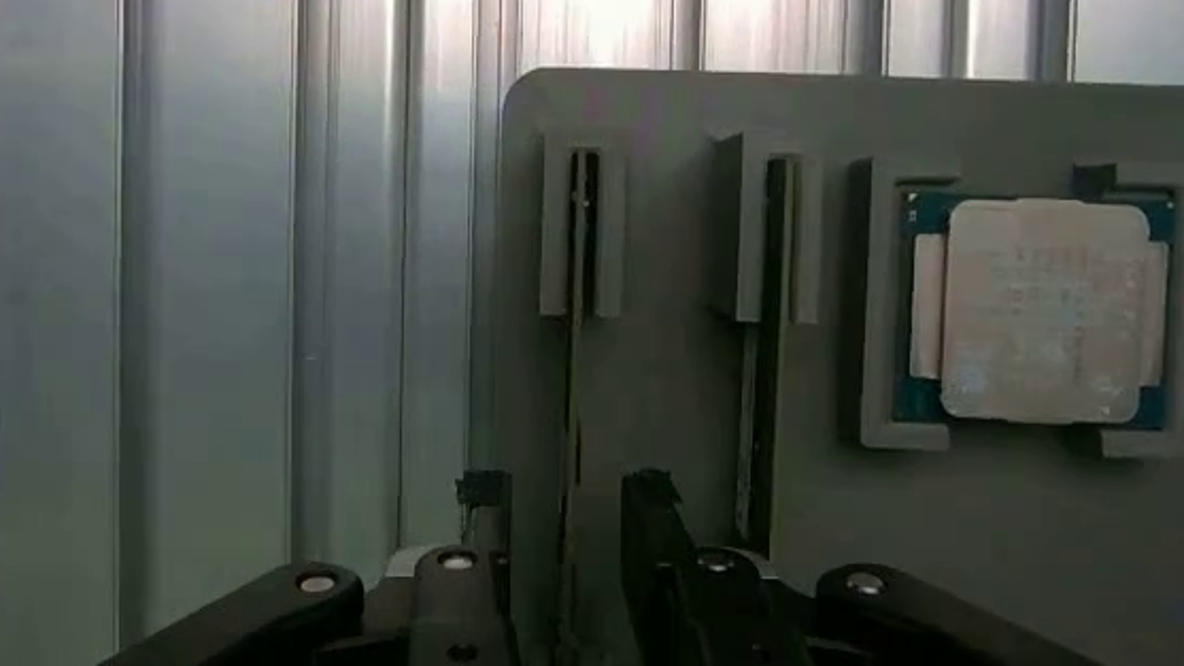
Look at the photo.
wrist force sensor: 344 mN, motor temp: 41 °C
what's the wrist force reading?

The wrist force sensor reads 344 mN.

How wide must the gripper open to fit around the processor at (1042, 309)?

~0.050 meters.

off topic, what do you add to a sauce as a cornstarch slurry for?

to thicken it

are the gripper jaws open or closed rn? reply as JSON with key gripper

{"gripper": "open"}

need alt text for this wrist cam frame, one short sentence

A black robot gripper faces a grey fixture holding computer parts, with ridged metal behind it.

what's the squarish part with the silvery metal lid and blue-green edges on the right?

a computer processor (CPU)

